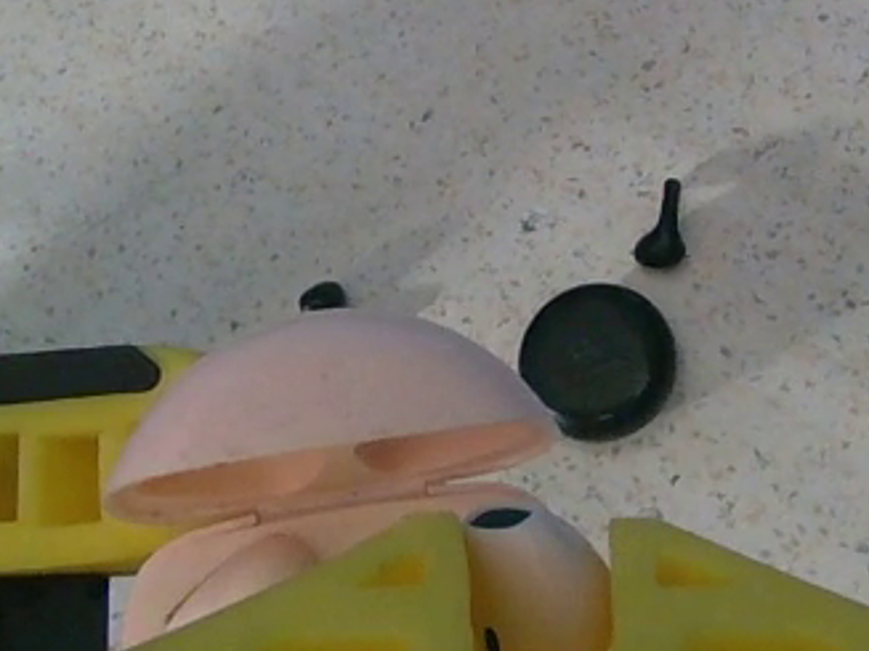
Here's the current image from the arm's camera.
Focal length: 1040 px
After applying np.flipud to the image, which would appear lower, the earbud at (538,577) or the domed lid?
the domed lid
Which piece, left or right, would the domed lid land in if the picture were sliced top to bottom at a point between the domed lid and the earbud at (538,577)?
left
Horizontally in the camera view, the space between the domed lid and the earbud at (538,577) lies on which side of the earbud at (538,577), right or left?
left
